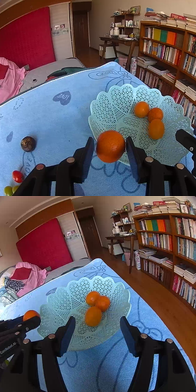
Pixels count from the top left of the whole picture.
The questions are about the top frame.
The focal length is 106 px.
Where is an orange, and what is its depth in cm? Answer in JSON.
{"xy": [110, 146], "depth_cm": 10.1}
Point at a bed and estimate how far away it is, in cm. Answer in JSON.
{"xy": [38, 75], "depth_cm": 133.4}
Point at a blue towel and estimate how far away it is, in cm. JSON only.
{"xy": [51, 119], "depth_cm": 25.3}
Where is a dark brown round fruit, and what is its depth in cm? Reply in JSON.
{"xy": [28, 144], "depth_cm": 17.9}
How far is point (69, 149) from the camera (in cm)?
20.2
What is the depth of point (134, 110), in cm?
25.2
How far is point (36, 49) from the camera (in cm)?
186.8
